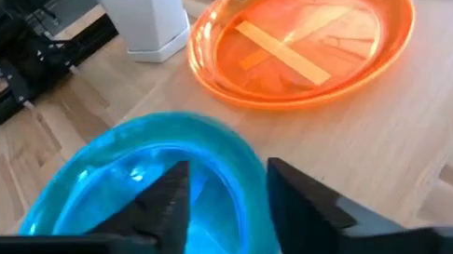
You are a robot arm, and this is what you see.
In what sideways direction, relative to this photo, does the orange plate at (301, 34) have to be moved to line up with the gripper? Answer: Left
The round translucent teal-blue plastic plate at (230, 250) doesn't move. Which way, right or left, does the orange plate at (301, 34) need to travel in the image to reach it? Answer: Left
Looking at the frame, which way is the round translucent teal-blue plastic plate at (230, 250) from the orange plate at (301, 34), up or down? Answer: Down
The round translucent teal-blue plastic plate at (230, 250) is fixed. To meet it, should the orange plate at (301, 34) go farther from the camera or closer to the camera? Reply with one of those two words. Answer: Closer
